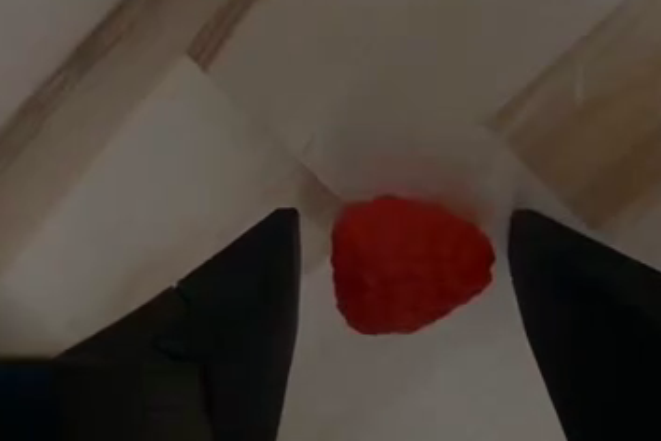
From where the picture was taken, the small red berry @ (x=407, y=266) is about 0.096 m away.
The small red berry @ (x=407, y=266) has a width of 0.028 m.
